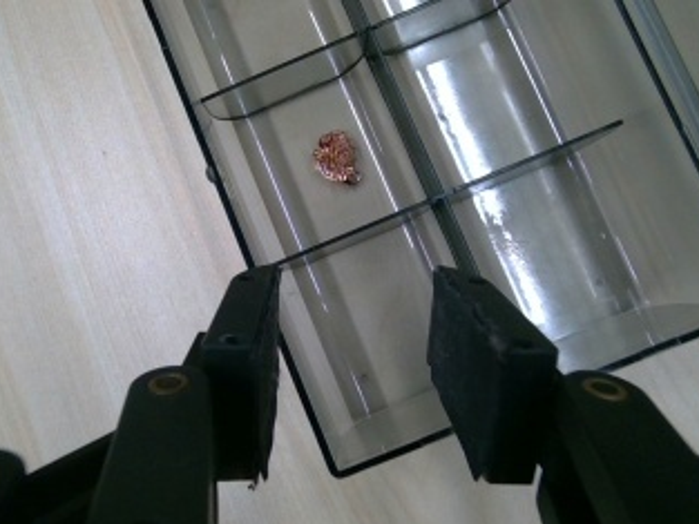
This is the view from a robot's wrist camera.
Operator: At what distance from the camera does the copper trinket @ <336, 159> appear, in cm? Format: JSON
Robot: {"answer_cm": 17.7}
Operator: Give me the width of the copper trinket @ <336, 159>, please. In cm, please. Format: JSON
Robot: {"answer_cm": 1.5}
